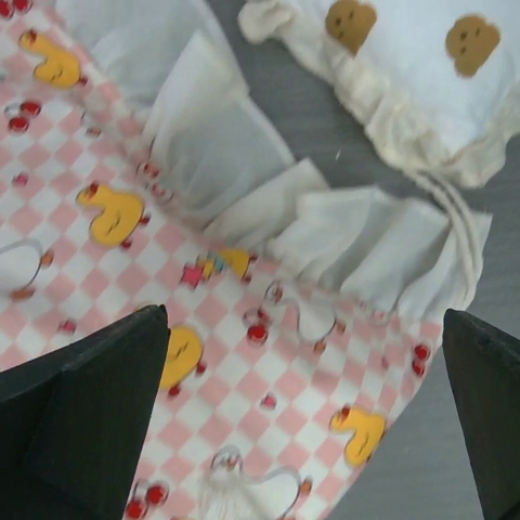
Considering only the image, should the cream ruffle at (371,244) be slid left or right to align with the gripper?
left
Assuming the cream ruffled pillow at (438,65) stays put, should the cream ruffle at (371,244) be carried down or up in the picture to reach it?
up
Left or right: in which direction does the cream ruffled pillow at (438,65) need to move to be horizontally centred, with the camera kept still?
left
